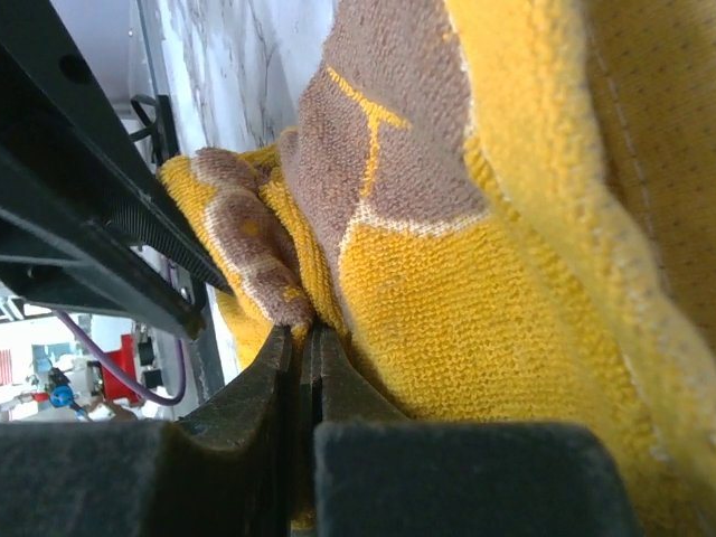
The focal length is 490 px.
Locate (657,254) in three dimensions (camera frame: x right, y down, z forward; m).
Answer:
(0.041, -0.002, 0.068)

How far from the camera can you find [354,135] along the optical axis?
0.105 m

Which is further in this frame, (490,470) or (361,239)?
(361,239)

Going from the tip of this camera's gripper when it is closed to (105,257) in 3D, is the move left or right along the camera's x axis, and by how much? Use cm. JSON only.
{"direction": "left", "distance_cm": 5.6}

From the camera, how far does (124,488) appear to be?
30 millimetres

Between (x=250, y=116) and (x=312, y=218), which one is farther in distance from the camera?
(x=250, y=116)

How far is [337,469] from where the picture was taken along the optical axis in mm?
34

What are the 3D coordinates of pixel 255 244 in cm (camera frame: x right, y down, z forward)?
(-3.0, -0.7, 13.9)

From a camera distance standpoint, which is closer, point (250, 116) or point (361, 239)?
point (361, 239)

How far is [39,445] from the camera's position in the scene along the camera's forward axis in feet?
0.103

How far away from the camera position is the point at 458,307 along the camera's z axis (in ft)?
0.281

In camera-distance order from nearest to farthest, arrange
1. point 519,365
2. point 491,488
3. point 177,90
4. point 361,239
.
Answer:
point 491,488 < point 519,365 < point 361,239 < point 177,90

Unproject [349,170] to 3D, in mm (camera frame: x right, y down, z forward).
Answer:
(-2, -21, 107)

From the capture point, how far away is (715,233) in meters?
0.063

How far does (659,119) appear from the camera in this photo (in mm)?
66

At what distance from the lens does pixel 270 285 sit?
5.36 inches

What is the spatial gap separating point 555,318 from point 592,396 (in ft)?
0.037

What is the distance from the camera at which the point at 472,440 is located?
0.033 metres

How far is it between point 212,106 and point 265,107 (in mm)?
101

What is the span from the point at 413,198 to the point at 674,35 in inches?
1.72

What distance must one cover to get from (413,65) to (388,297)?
43mm

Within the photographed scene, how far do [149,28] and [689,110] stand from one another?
1.763ft

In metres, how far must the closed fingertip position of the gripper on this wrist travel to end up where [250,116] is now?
0.122

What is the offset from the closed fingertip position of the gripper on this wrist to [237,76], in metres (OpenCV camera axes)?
(-0.043, -0.114, 0.087)

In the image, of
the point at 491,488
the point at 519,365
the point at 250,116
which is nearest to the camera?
the point at 491,488

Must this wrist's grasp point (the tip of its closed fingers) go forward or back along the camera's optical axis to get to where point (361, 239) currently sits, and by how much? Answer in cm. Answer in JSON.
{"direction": "back", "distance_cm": 4.6}

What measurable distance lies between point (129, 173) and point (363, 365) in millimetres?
92
